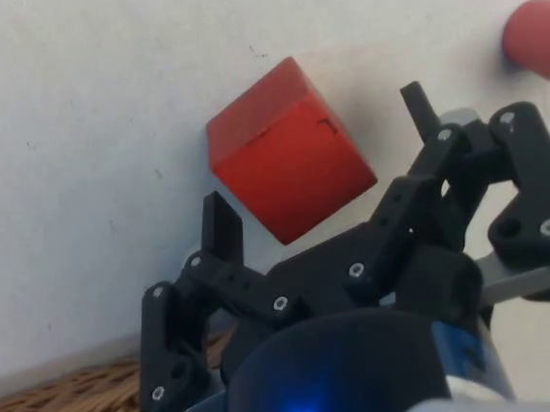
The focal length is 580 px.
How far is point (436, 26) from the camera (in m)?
0.254
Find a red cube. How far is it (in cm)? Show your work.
Pixel: (283, 152)
Opposite edges: (232, 192), (335, 117)
Apparent size = sqrt((335 - 232)^2 + (192 - 117)^2) = 127 px
Actual size: about 4.8 cm
Depth = focal length * actual size / apparent size = 580 * 4.8 / 127 = 21.9 cm
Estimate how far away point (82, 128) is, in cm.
26.3
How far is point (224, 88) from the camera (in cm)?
25.9
